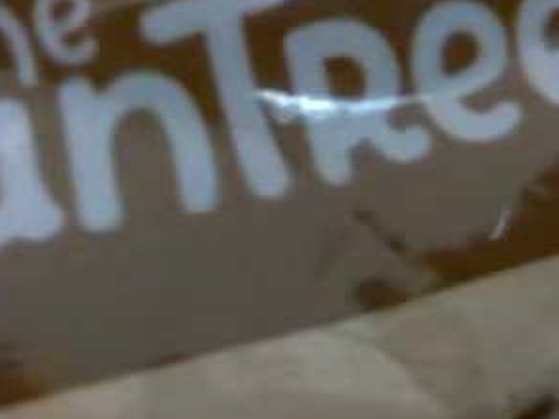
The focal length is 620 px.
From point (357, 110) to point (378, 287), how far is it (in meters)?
0.022

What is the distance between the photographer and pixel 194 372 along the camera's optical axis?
0.081m

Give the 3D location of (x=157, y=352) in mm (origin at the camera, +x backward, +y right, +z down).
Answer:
(-81, -15, 18)

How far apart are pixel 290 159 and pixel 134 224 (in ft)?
0.066

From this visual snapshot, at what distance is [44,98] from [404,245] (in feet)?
0.146

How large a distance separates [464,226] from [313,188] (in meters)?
0.019

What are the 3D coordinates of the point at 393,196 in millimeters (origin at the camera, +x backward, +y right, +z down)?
(-75, 14, -2)

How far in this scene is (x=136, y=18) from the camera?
2.91 inches

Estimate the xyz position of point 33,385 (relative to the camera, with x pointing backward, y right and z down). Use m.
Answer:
(-0.084, -0.030, 0.022)

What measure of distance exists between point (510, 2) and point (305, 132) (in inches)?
1.10

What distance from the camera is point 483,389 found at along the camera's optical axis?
0.077 m

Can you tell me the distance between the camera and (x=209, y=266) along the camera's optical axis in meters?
0.079

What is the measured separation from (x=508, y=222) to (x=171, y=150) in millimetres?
41

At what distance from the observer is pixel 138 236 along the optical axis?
0.260 ft

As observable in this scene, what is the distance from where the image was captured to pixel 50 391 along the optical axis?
3.28 inches

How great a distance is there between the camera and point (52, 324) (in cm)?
8.2

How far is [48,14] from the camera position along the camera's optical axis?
7.6 cm

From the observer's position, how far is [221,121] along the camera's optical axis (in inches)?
2.96
